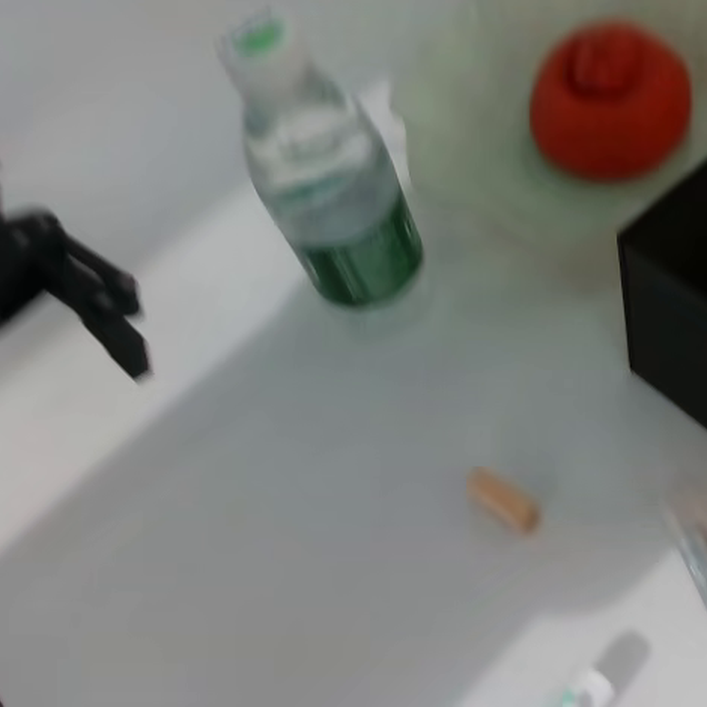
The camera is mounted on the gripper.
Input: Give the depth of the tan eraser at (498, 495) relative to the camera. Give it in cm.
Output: Close to 39.1 cm.
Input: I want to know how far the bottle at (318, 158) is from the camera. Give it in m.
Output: I'd estimate 0.377 m.
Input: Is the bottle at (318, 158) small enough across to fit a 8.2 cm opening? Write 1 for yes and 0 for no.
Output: 1
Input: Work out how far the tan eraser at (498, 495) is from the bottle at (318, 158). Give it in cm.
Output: It's about 16.1 cm.
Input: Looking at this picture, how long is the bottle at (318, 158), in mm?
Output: Somewhere around 141 mm.
